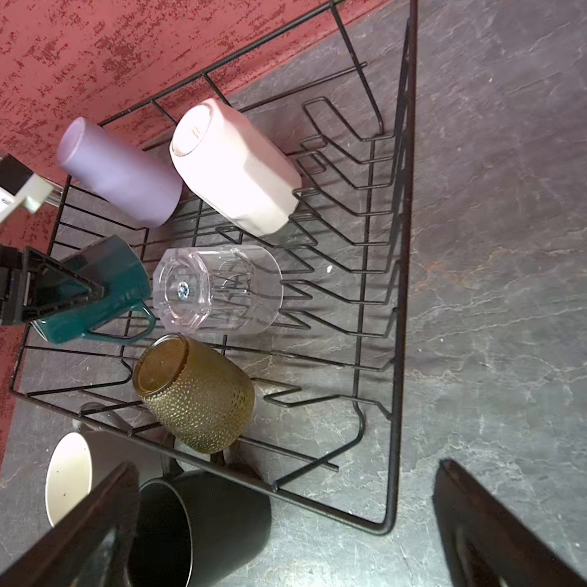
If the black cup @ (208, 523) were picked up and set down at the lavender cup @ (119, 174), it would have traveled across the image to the left.
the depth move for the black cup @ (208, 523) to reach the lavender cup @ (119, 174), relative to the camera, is farther
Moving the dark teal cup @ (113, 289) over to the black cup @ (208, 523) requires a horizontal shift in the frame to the right.
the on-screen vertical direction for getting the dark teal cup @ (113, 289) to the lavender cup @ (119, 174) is up
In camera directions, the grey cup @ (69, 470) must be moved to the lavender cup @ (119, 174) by 0.027 m to the right, 0.307 m up and 0.052 m forward.
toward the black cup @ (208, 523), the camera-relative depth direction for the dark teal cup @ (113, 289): closer
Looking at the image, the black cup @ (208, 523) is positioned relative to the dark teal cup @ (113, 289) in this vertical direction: down.
